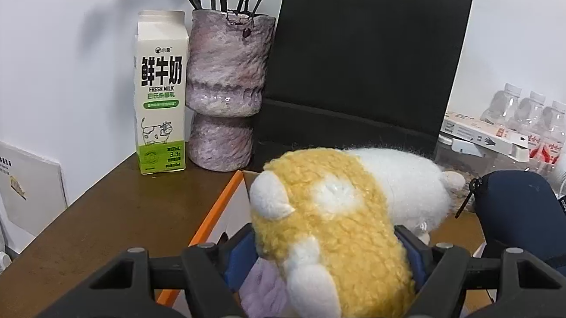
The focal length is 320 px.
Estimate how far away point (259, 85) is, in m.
0.442
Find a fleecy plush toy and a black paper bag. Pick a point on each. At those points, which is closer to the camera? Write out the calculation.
Fleecy plush toy: at (326, 209), depth ≈ 11.7 cm
Black paper bag: at (365, 51), depth ≈ 40.8 cm
Compare the depths: 11.7 < 40.8
Closer: fleecy plush toy
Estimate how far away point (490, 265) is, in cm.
9.1
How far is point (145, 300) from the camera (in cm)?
6.0
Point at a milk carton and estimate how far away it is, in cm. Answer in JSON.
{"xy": [161, 32], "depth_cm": 36.6}
